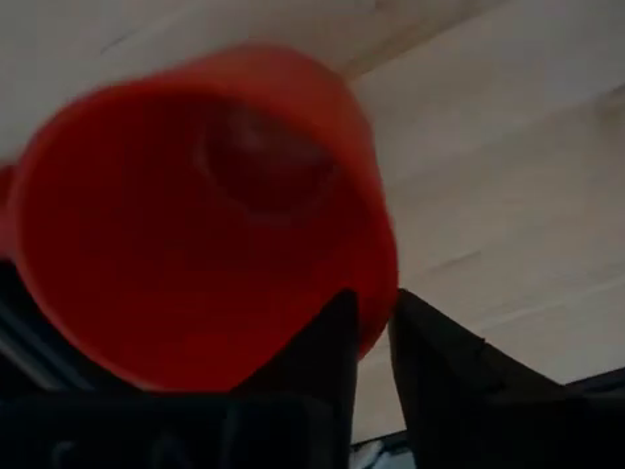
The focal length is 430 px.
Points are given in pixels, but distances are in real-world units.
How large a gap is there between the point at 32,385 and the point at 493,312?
0.787ft

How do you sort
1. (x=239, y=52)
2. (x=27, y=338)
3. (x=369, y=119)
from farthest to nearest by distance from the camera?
1. (x=27, y=338)
2. (x=369, y=119)
3. (x=239, y=52)

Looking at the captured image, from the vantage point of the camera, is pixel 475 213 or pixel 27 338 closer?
pixel 475 213

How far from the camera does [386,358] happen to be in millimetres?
225

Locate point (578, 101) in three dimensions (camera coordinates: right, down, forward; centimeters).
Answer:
(10.1, -5.1, 15.6)

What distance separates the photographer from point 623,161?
0.165 metres

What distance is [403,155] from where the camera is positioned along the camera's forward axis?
0.567ft

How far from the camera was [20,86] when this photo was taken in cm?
17.4

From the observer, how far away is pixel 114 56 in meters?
0.165

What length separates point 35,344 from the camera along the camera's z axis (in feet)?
0.722

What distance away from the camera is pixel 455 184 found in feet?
0.580

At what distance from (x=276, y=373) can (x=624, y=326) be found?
215 mm

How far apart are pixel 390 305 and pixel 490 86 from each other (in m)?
0.108

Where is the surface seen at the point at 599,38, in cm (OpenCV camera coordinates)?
(10.2, -7.0, 14.6)

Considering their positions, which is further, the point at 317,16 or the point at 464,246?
the point at 464,246

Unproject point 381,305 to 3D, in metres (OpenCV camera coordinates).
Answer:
(0.015, 0.016, 0.093)

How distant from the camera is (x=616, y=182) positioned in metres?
0.169

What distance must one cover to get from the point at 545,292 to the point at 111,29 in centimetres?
21.5

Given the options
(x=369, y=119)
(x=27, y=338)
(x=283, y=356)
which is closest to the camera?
(x=283, y=356)

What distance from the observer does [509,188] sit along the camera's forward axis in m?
0.175

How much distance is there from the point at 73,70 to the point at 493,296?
0.205m

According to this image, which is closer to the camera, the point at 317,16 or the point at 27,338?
the point at 317,16

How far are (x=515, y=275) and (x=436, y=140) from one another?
7.7 centimetres
